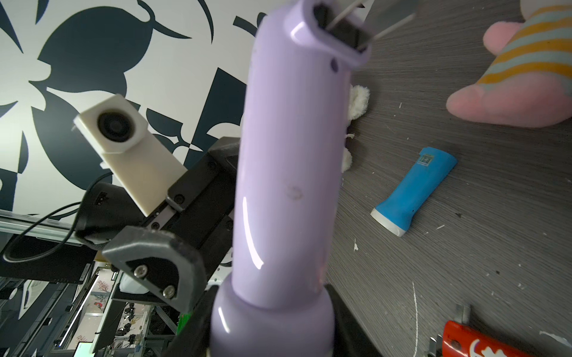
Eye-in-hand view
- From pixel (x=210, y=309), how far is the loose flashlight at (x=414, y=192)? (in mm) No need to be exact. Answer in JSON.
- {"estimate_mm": 287}
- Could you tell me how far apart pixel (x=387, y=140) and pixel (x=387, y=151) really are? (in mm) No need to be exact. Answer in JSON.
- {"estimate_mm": 20}
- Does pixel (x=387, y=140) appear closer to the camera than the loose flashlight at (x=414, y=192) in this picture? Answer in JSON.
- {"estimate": false}
